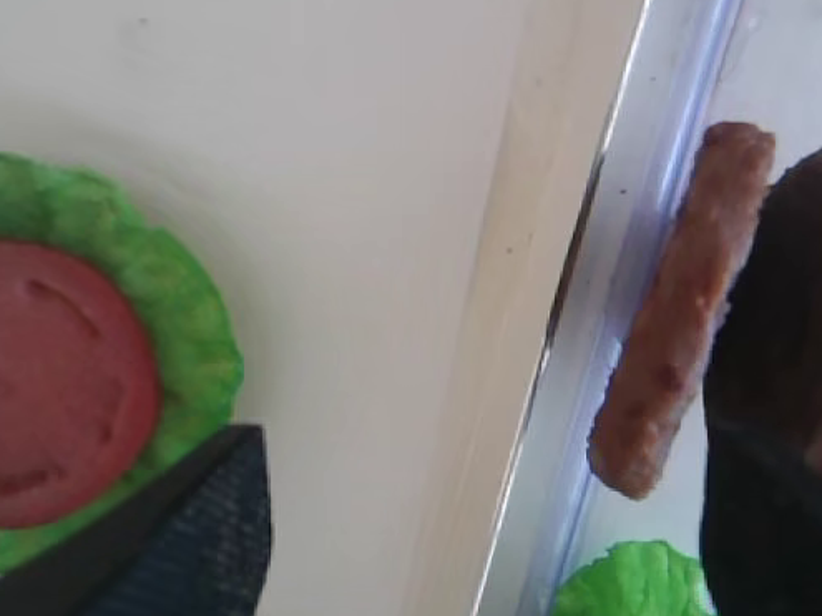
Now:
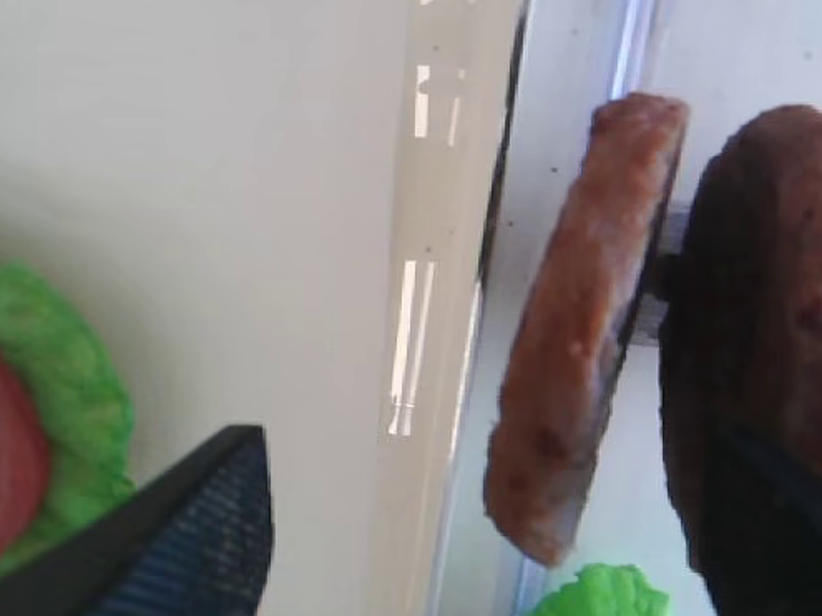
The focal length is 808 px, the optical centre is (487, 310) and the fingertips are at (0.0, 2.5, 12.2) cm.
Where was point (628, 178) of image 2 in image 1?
[740, 178]
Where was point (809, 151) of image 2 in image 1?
out of view
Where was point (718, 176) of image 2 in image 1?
[778, 200]
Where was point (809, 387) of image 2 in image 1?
out of view
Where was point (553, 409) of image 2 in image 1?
[676, 349]
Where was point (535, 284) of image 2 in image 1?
[666, 252]
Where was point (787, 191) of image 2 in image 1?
out of view
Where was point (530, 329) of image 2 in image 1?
[662, 286]
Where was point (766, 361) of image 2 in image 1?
out of view
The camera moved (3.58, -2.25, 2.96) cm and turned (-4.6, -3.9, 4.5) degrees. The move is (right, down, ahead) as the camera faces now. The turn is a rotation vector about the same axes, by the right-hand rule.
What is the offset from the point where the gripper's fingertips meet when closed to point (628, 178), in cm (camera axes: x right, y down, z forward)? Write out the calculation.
Match in image 1: (740, 178)
Lens distortion: small
Corrected for the turn = (740, 178) rotated by (4.6, 3.9, -4.5) degrees = (793, 84)
Shift in x = 793 - 628 = 165 px
Pixels from centre = 793 - 487 = 306 px
Depth = (focal length * move right - pixels from centre * move ahead) / shift = (808 * 3.58 - 306 * 2.96) / 165 = (2892.64 - 905.76) / 165 = 1986.88 / 165 = 12.0 cm
Right of the camera = (x - centre x) * depth / focal length = (628 - 487) * 12.0 / 808 = 2.1 cm
Down from the camera = (y - centre y) * depth / focal length = (178 - 310) * 12.0 / 808 = -2.0 cm
From the fingertips = (right, down, depth) - fingertips = (2.1, -2.0, 12.0) - (0.0, 2.5, 12.2) = (2.1, -4.5, -0.2) cm
If I closed now, would that point be between the fingertips? no
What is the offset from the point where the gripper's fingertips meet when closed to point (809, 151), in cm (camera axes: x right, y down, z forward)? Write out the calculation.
Match in image 1: out of view, so can't triangulate
Depth by eye ~ 13.3 cm
Right of the camera = (x - centre x) * depth / focal length = (809 - 487) * 13.3 / 808 = 5.3 cm
Down from the camera = (y - centre y) * depth / focal length = (151 - 310) * 13.3 / 808 = -2.6 cm
From the fingertips = (right, down, depth) - fingertips = (5.3, -2.6, 13.3) - (0.0, 2.5, 12.2) = (5.3, -5.1, 1.1) cm
If I closed now, would that point be between the fingertips? no
